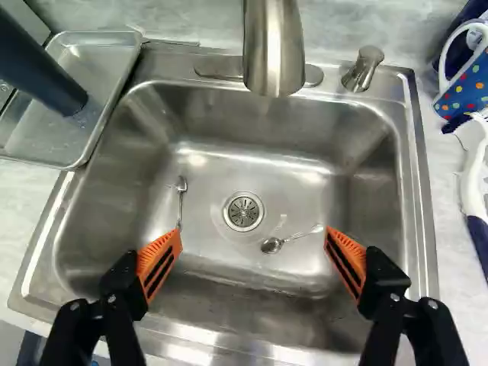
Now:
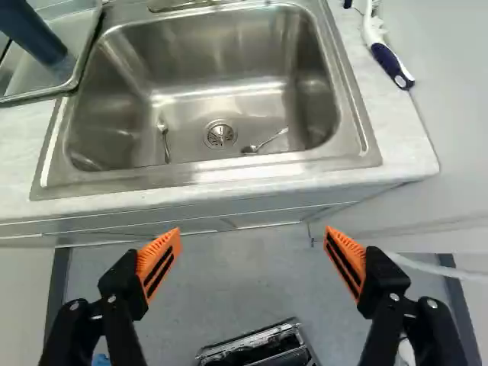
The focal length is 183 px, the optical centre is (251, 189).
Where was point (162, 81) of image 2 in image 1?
[194, 135]
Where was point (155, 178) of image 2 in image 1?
hidden
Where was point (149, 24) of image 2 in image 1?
[189, 88]
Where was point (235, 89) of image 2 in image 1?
[274, 161]
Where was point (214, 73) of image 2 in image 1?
[255, 142]
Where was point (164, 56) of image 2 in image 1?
[201, 116]
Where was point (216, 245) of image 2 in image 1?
hidden
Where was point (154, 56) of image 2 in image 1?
[189, 115]
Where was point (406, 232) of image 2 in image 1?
out of view
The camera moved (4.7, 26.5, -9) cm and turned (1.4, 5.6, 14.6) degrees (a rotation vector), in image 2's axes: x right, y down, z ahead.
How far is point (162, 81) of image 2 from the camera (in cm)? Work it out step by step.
Match in image 1: (194, 135)
Lens distortion: small
With the camera's turn undone = (194, 135) rotated by (-1.4, -5.6, -14.6) degrees = (162, 157)
Disparity in y = 157 - 81 = 76 px
Pixels from centre = 157 - 189 = -32 px
Depth = (focal length * move down - pixels from centre * move ahead) / disparity = (183 * 26.5 - (-32) * (-9)) / 76 = (4849.5 - 288) / 76 = 4561.5 / 76 = 60.0 cm
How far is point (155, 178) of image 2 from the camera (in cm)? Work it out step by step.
Match in image 1: hidden, so can't triangulate
Depth: about 32.4 cm
